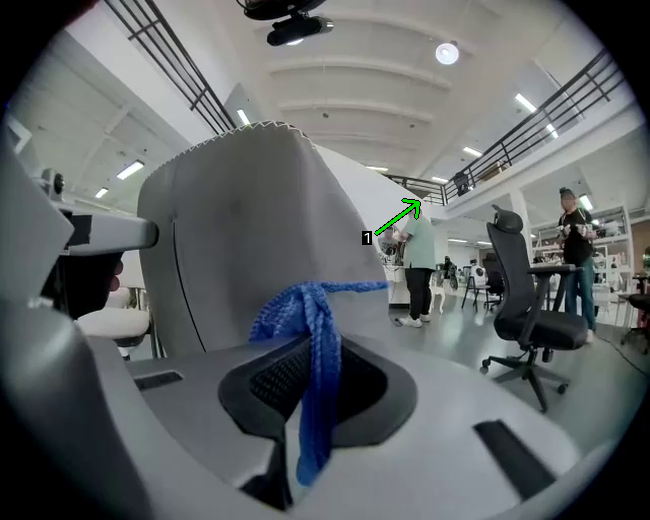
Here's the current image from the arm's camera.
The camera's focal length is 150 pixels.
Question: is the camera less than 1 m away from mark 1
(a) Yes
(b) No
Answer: (b) No

